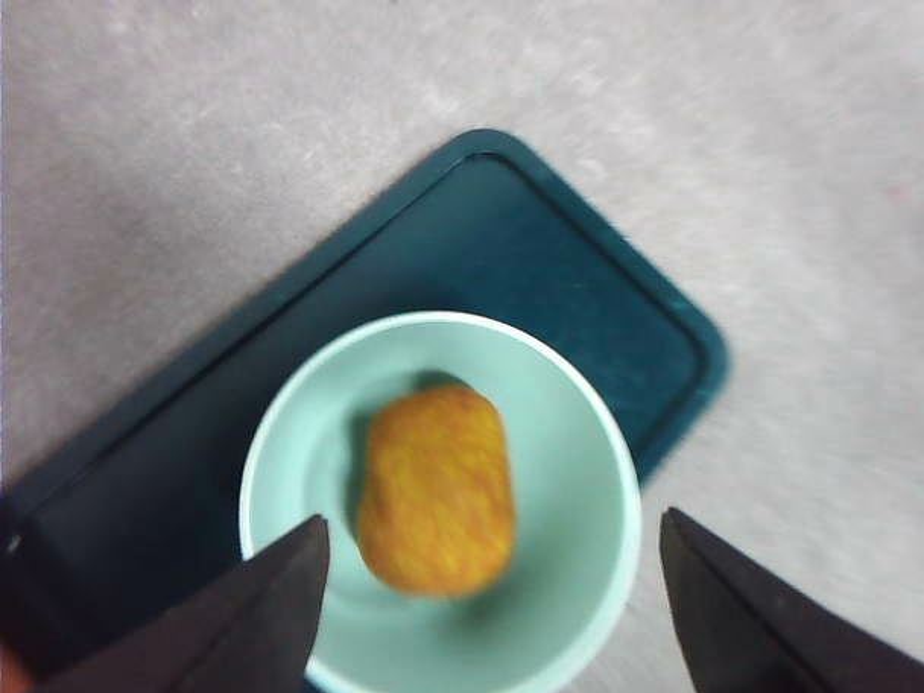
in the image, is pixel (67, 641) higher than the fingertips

No.

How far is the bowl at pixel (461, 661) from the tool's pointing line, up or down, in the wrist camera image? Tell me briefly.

Go 3.7 inches down.

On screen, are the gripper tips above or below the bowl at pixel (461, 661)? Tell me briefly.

In the 2D image, the gripper tips are above the bowl at pixel (461, 661).

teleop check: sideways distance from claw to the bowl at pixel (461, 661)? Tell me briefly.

Best guess: 0.5 inches left.

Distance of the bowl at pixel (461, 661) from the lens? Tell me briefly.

Looks like 8.7 inches.

